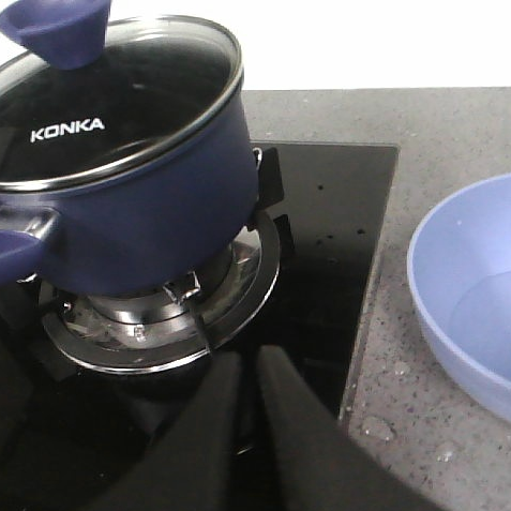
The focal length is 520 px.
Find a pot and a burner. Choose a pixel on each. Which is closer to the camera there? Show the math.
Pot: at (113, 165), depth ~ 22.7 cm
Burner: at (158, 329), depth ~ 33.8 cm
Comparison: 22.7 < 33.8
Answer: pot
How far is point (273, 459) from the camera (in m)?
0.076
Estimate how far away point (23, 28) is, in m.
0.248
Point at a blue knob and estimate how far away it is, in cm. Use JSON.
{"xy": [62, 31], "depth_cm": 24.3}
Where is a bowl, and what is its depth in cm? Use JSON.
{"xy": [498, 257], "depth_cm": 31.1}
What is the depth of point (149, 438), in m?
0.294
